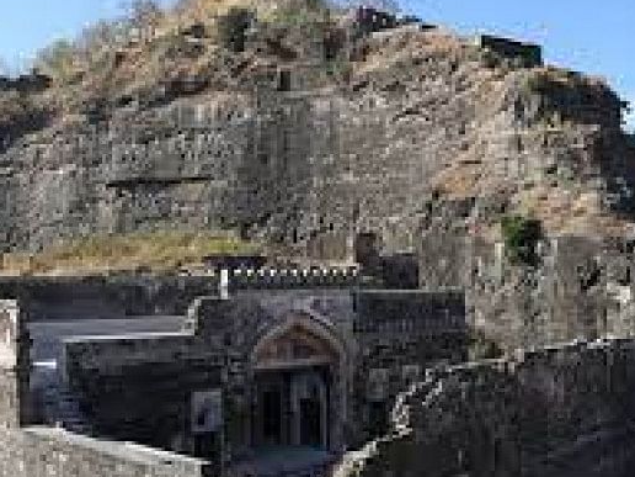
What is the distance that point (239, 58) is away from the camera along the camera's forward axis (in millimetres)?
40398

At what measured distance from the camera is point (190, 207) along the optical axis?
127 ft

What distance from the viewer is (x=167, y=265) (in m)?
33.4

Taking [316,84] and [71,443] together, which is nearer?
[71,443]

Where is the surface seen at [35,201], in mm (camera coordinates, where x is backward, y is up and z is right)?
(-40835, 1104, -8448)

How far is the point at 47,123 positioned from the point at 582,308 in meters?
20.3

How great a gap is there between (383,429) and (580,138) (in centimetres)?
997

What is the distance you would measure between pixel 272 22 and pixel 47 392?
25626 millimetres

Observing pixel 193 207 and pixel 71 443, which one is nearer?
pixel 71 443

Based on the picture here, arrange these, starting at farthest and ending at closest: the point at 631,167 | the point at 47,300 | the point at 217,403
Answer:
the point at 631,167
the point at 47,300
the point at 217,403

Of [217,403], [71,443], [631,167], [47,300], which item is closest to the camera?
[71,443]

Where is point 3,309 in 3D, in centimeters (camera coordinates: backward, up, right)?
(-1767, -92, -407)

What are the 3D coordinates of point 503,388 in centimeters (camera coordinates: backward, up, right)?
(-1734, -191, 238)

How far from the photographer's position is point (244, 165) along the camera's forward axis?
37876 mm

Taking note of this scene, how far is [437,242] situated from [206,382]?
1219cm

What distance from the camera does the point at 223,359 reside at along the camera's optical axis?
68.3ft

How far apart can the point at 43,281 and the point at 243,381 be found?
605cm

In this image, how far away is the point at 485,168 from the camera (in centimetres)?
3226

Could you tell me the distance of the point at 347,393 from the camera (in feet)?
76.6

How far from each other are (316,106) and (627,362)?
18.0m

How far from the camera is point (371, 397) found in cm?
2345

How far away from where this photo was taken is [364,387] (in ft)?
77.4

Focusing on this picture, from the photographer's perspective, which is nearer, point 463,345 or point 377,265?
point 463,345
